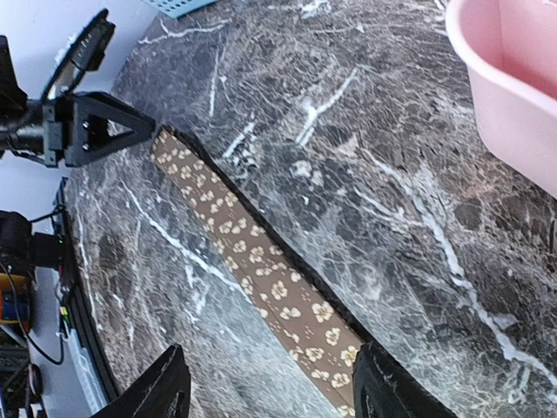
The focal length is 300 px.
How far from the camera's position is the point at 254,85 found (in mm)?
247

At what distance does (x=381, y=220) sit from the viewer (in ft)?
0.53

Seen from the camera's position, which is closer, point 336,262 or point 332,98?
point 336,262

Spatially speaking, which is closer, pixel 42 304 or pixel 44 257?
pixel 44 257

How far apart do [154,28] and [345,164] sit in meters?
0.47

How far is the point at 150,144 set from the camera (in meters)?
0.33

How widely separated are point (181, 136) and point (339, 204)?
193 mm

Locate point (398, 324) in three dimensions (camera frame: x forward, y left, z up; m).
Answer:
(0.144, -0.069, -0.062)

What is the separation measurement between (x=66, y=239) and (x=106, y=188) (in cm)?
16.9

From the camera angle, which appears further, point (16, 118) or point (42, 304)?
point (42, 304)

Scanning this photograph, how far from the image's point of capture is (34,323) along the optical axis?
0.58 meters

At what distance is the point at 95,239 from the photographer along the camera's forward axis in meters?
0.38

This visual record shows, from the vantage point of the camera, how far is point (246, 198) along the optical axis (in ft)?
0.74

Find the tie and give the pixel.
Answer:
[252, 252]

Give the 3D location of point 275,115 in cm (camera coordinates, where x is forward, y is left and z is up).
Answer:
(22.5, -0.4, 7.3)

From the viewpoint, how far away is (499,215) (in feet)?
0.40

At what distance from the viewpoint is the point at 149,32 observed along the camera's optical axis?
1.483 feet

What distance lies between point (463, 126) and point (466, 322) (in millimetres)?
107
